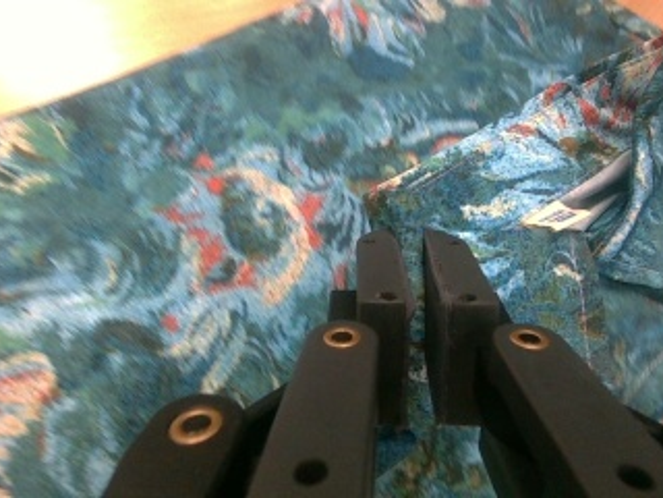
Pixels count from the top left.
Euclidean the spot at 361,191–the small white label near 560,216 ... 8 cm
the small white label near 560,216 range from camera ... 13 cm
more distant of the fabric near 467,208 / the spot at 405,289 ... The fabric near 467,208
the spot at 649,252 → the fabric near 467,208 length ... 6 cm
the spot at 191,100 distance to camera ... 21 cm
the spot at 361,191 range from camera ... 18 cm
